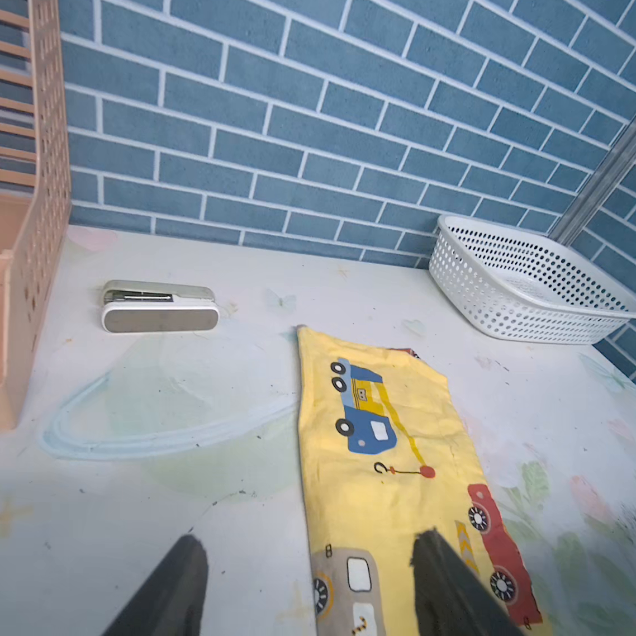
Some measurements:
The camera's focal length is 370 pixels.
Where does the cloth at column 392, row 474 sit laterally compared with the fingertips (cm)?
7.3 to the right

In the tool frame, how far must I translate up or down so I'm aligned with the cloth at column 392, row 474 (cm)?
16.6 down

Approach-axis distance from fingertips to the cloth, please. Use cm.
17.1

